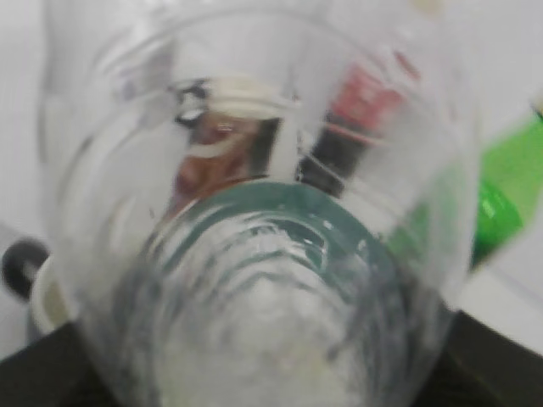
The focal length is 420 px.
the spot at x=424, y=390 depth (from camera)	6.7 centimeters
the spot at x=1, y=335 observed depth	24.1 centimeters
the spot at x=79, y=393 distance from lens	5.8 centimeters
